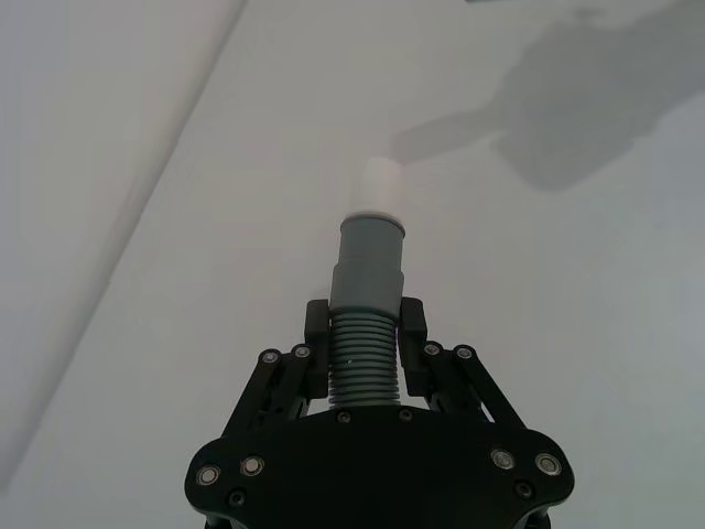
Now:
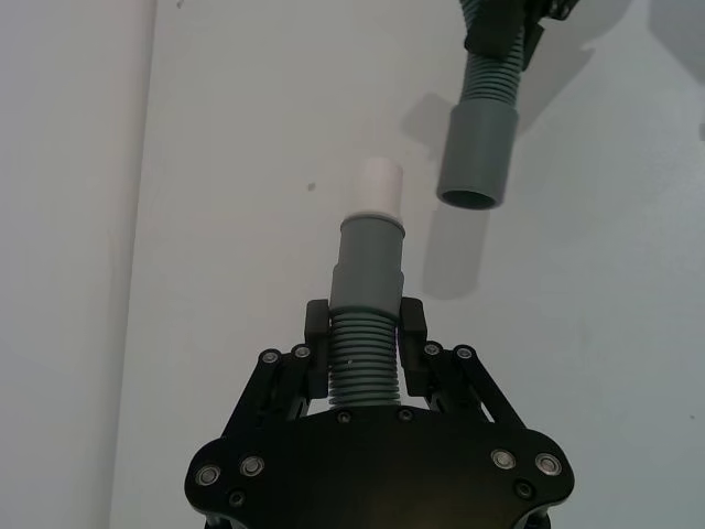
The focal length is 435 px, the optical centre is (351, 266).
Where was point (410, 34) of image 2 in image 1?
[509, 76]
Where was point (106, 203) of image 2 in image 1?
[159, 139]
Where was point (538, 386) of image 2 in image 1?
hidden
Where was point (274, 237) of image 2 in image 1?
[320, 222]
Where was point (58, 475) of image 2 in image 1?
[21, 388]
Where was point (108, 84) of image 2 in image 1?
[199, 31]
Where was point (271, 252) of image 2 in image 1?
[312, 235]
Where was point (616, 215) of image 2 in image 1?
[677, 306]
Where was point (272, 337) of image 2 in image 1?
[288, 318]
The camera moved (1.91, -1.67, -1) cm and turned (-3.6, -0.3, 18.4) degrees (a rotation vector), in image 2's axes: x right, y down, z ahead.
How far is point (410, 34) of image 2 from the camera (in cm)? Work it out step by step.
Same point in image 1: (509, 76)
Lens distortion: small
Corrected for the turn = (509, 76) rotated by (3.6, 0.3, -18.4) degrees = (442, 0)
Shift in y = 0 - 34 = -34 px
Pixels from centre = 0 - 266 = -266 px
Depth = (focal length × move down - pixels from centre × move ahead) / shift = (435 × (-1.67) - (-266) × (-1)) / (-34) = (-726.45 - 266) / (-34) = -992.45 / (-34) = 29.2 cm
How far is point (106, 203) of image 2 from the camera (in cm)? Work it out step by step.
Same point in image 1: (159, 139)
Lens distortion: small
Corrected for the turn = (159, 139) rotated by (3.6, 0.3, -18.4) degrees = (124, 178)
Shift in y = 178 - 203 = -25 px
Pixels from centre = 178 - 266 = -88 px
Depth = (focal length × move down - pixels from centre × move ahead) / shift = (435 × (-1.67) - (-88) × (-1)) / (-25) = (-726.45 - 88) / (-25) = -814.45 / (-25) = 32.6 cm
